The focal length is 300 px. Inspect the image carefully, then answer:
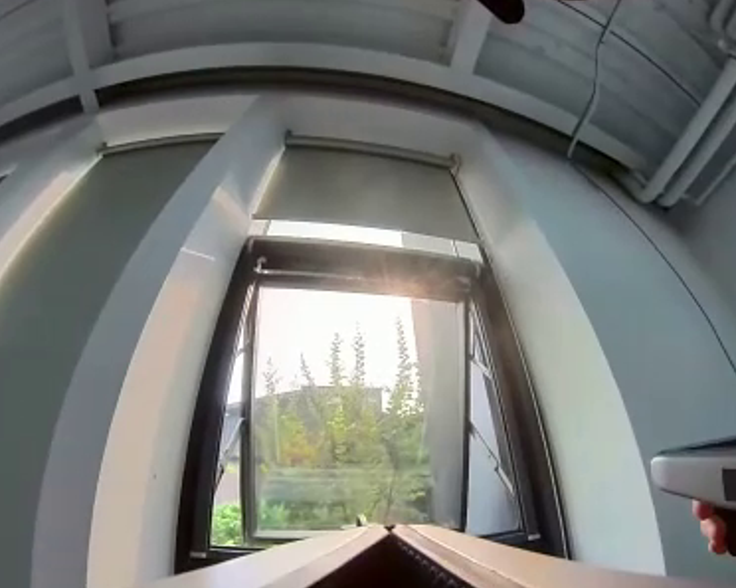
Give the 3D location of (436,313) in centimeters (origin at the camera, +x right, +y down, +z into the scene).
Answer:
(22.5, 6.1, 98.0)

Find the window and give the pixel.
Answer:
(351,406)

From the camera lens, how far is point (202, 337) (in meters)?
0.577

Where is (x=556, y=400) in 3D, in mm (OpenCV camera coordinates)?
(415, 216, 549)

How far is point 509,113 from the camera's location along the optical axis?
57.29 inches

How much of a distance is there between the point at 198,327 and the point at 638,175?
2159mm

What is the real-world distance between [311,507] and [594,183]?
70.23 inches

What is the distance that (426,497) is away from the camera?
2.474ft

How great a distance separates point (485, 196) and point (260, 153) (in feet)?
2.508

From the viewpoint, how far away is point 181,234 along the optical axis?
49.5 cm

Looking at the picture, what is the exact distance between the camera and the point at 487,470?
0.697 m

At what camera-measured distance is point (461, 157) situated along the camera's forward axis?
1321mm

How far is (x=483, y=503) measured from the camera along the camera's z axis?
67.3 cm

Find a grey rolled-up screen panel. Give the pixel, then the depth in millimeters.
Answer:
(361,189), 1110 millimeters

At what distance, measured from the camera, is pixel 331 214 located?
3.160 feet

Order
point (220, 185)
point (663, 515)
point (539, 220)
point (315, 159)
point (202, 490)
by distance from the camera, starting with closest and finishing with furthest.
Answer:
point (663, 515), point (202, 490), point (220, 185), point (539, 220), point (315, 159)

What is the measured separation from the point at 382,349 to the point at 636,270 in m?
0.826

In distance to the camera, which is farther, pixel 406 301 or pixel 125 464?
pixel 406 301

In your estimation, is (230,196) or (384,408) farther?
(384,408)
